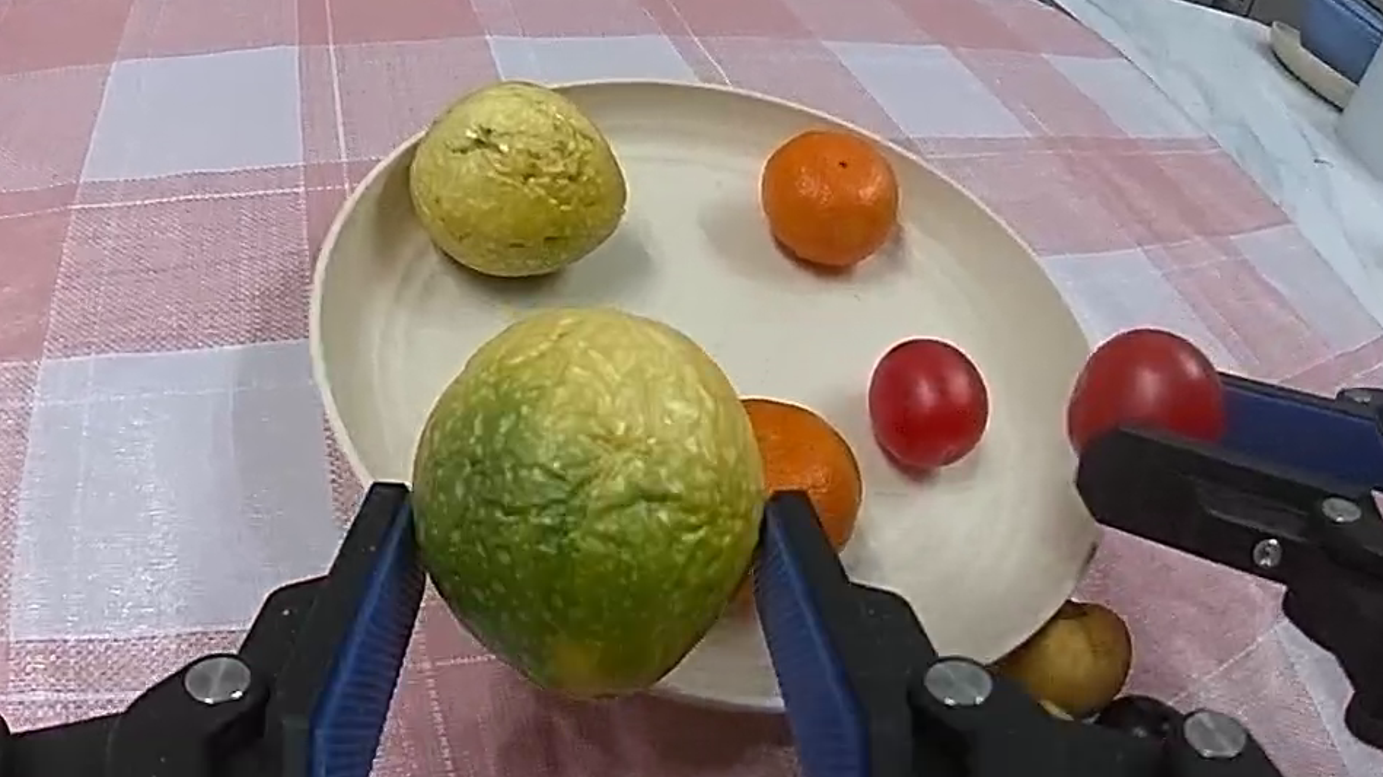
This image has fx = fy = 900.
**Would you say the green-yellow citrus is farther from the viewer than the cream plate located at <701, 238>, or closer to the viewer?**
closer

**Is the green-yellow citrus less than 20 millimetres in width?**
nope

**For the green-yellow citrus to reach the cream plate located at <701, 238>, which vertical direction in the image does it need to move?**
up

